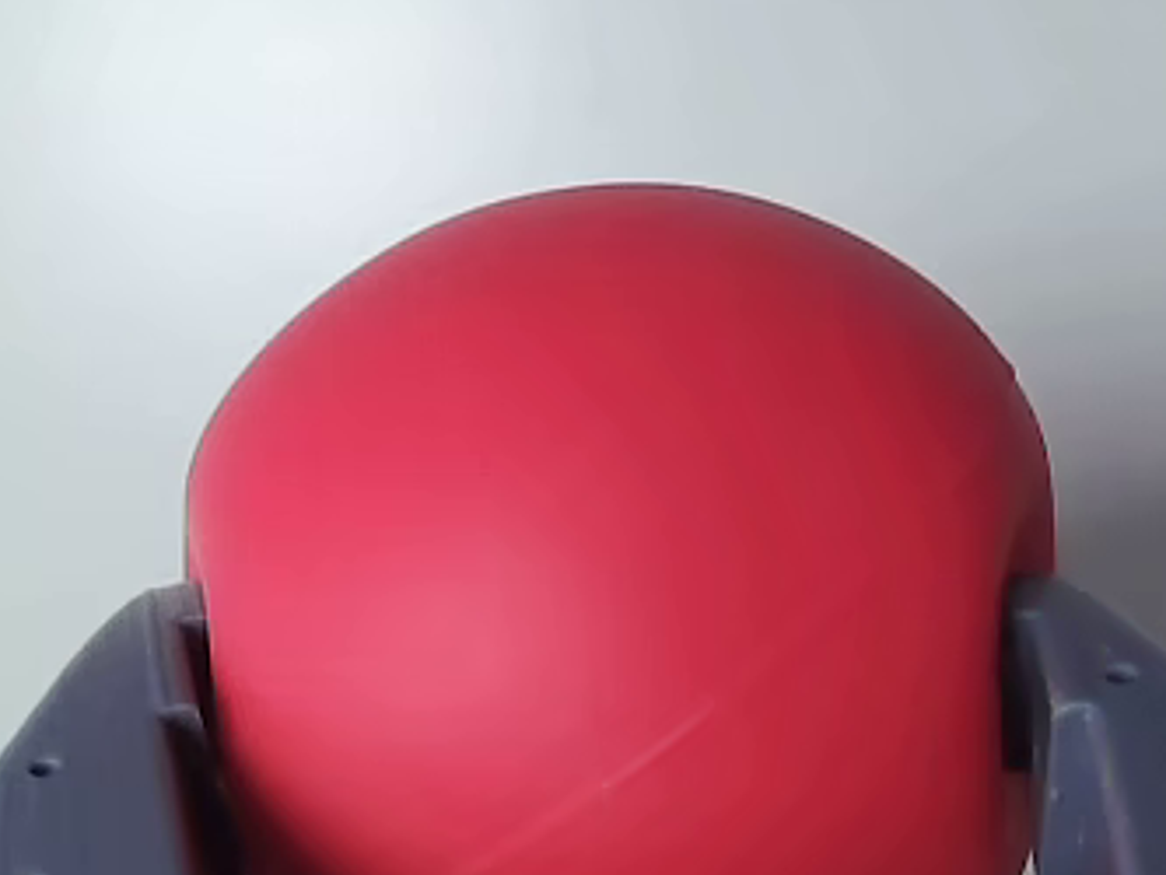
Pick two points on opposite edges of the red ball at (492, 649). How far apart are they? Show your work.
Actual size ≈ 5.1 cm
Opposite edges: (215, 649), (996, 649)
Size in pixels = 996 - 215 = 781 px
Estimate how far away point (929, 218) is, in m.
0.25
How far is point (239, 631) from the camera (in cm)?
11.5
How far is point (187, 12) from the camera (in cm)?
25.0
